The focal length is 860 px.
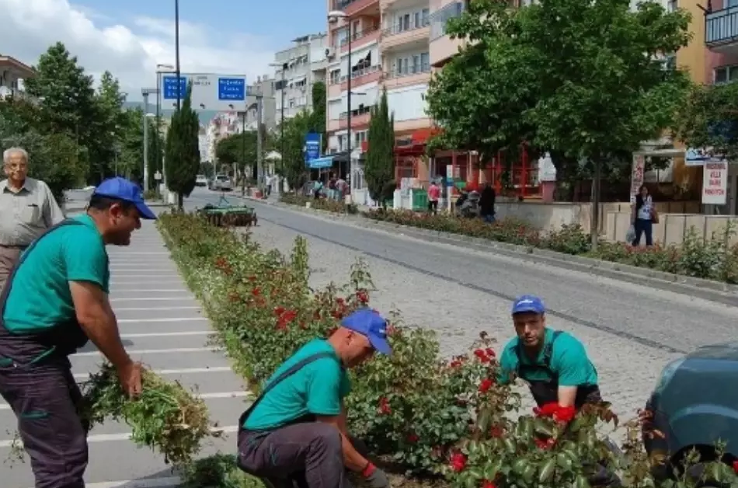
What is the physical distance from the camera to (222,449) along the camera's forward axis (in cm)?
568

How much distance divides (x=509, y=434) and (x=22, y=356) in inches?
81.7

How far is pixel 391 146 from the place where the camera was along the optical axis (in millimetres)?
38581

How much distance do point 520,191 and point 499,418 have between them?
3396 centimetres

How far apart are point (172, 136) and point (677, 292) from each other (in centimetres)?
2204

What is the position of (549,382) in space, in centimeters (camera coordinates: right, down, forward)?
(107, 82, 512)

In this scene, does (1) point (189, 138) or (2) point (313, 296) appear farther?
(1) point (189, 138)

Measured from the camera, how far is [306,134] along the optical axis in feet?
230

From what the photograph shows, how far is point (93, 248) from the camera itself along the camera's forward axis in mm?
3657

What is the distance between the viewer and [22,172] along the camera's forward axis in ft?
24.3

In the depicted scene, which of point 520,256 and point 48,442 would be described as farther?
point 520,256

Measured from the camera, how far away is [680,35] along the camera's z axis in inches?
867

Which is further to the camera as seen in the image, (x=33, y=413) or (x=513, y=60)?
(x=513, y=60)

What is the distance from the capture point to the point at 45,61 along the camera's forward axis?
47626 millimetres

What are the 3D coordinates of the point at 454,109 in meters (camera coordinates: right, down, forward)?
(2.69, -4.25, 27.38)

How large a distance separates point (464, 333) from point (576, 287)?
5715 mm

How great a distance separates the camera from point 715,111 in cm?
2045

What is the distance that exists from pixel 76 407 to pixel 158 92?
2032 inches

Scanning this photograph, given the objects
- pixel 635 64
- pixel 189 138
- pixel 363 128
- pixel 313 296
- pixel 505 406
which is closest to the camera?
pixel 505 406

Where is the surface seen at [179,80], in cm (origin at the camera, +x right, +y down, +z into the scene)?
(-708, -609, 3231)

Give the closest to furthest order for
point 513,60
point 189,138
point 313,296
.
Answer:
1. point 313,296
2. point 513,60
3. point 189,138

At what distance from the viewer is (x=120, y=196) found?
3.80 meters

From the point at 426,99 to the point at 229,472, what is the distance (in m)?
25.4
